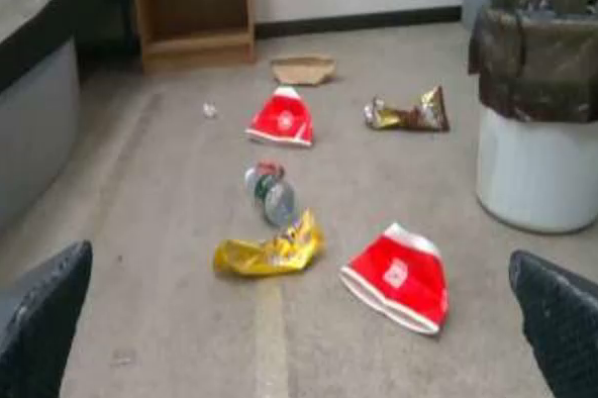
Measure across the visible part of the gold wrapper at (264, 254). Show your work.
Actual size: about 16.8 cm
Edge pixels: (221, 271), (322, 233)
Size in pixels = sqrt((322 - 221)^2 + (271 - 233)^2) = 108 px
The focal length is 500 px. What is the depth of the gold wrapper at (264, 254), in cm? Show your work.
Distance from the camera = focal length * actual size / size in pixels = 500 * 16.8 / 108 = 77.8 cm
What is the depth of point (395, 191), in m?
0.950
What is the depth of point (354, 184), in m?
0.986
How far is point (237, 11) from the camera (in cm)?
184.4
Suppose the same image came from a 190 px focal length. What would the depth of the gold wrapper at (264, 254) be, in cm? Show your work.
Distance from the camera = focal length * actual size / size in pixels = 190 * 16.8 / 108 = 29.6 cm
